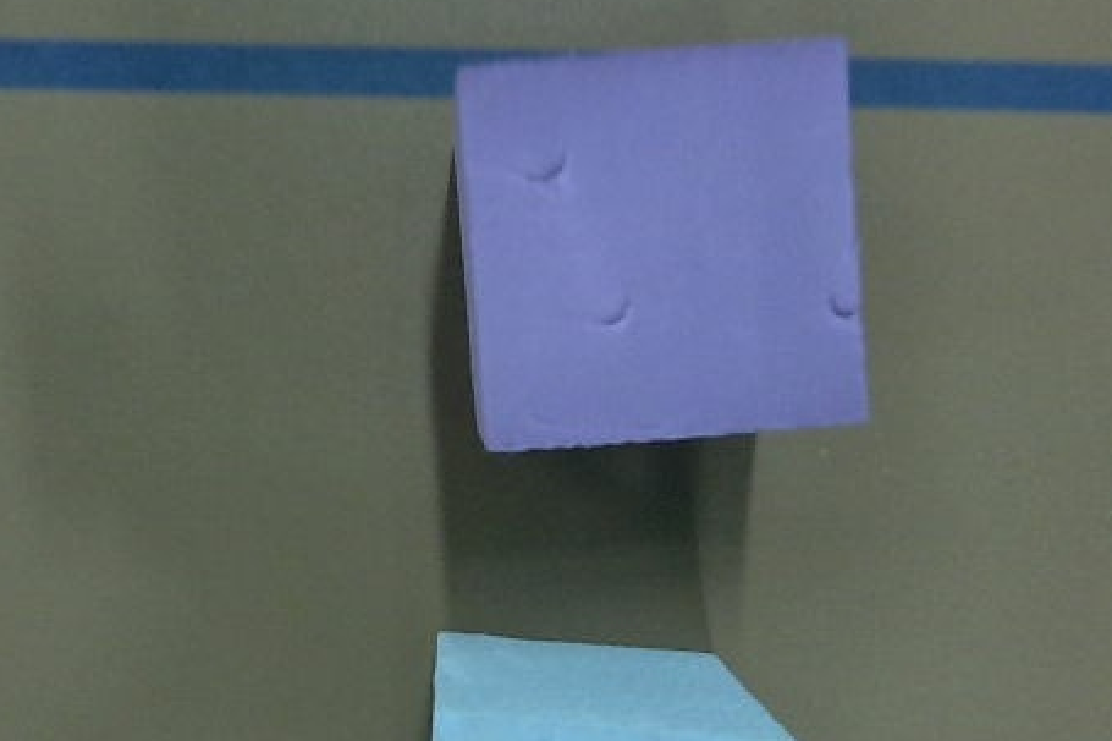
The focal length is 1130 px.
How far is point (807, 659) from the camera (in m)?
0.265
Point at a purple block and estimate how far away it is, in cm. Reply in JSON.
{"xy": [658, 228], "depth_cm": 20.5}
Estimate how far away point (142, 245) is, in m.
0.258
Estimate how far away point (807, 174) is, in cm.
20.4
